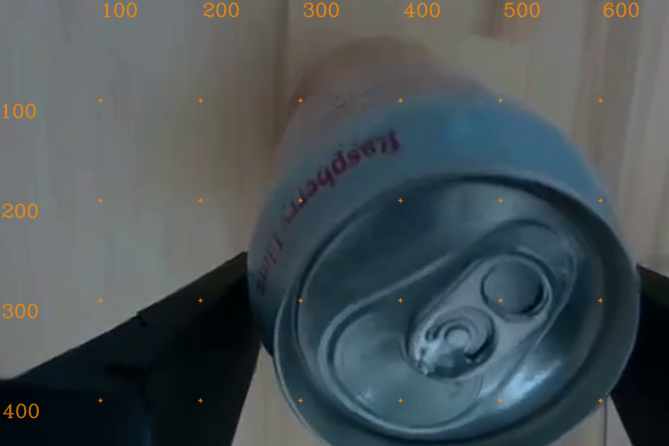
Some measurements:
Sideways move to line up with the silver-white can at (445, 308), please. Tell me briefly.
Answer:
2 mm right to line up with the silver-white can at (445, 308).
